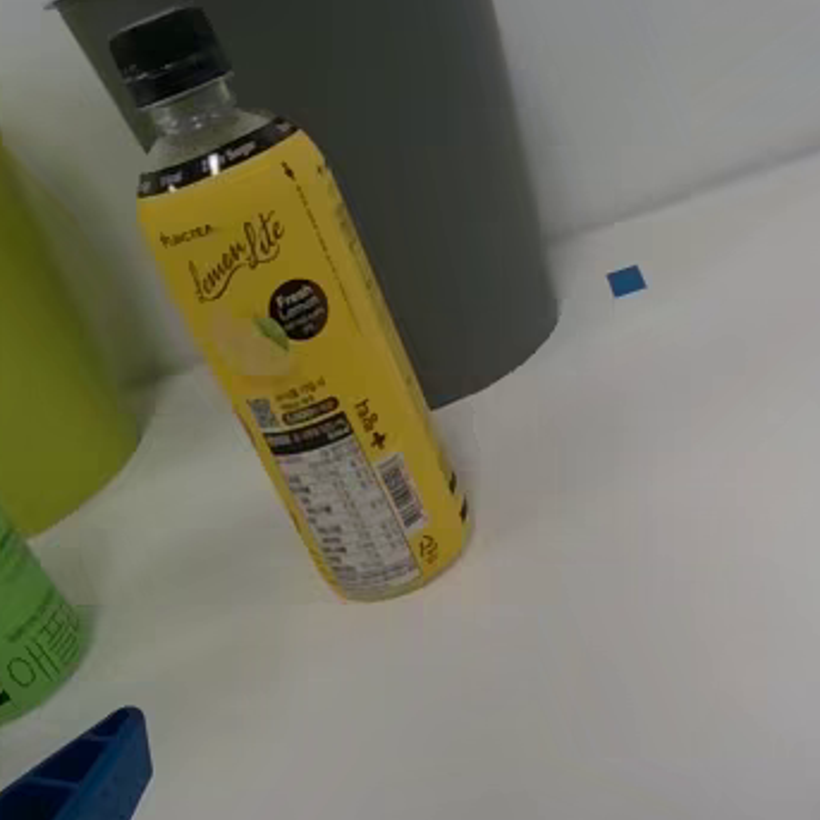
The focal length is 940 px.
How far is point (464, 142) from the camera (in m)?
0.428
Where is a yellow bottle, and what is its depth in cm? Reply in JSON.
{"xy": [254, 237], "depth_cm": 28.1}
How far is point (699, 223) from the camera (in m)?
0.574
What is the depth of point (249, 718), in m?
0.322
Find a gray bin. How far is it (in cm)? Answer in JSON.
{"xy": [381, 25], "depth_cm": 38.4}
